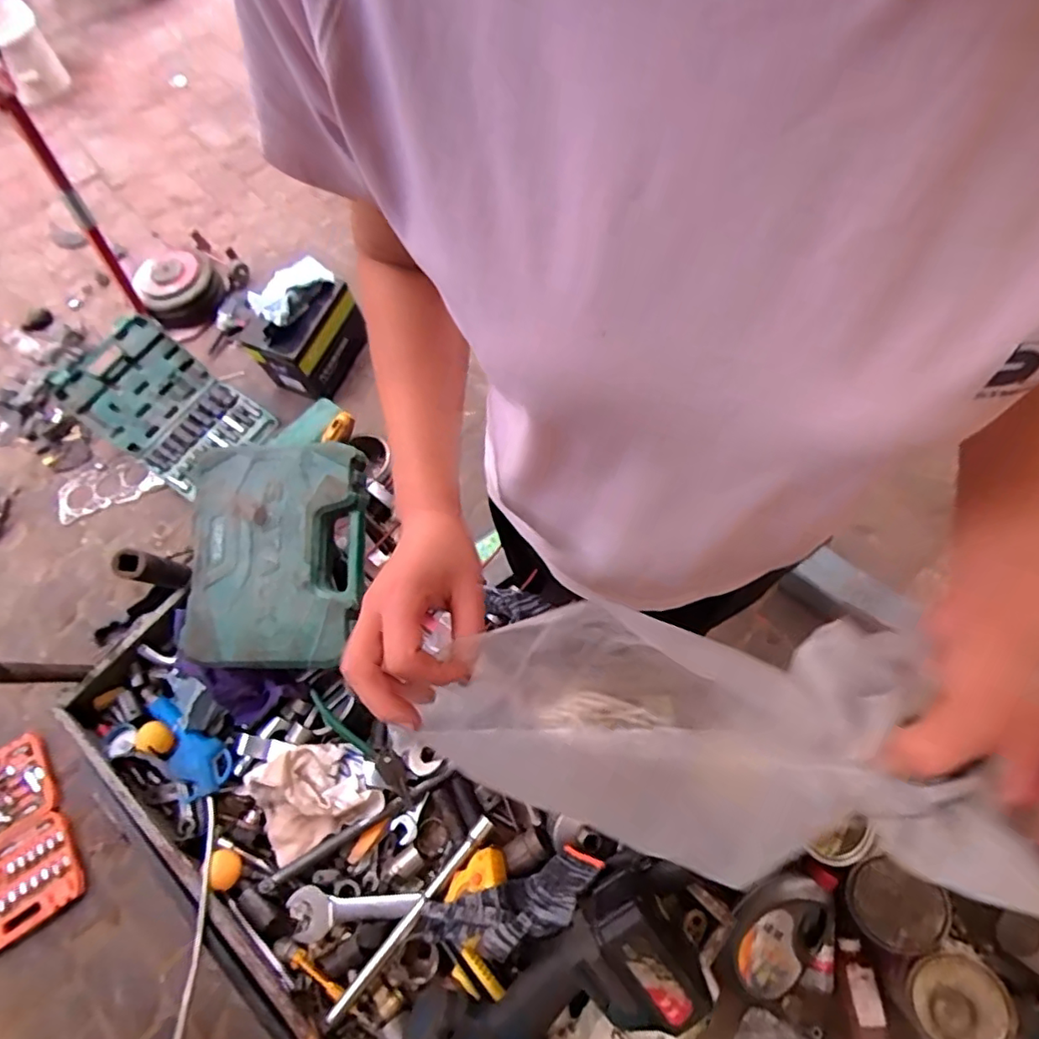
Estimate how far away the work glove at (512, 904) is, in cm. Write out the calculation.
Opposite edges: (430, 939), (603, 865)
Real size ~ 17.5 cm
Size in pixels = sqrt((603 - 430)**2 + (939 - 865)**2) = 188 px
Focal length ~ 580 px
Distance = focal length * real size / size in pixels = 580 * 17.5 / 188 = 54.0 cm
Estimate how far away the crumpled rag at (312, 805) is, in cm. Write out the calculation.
Opposite edges: (264, 825), (373, 764)
Real size ~ 13.7 cm
Size in pixels = sqrt((373 - 264)**2 + (825 - 764)**2) = 125 px
Distance = focal length * real size / size in pixels = 580 * 13.7 / 125 = 63.6 cm
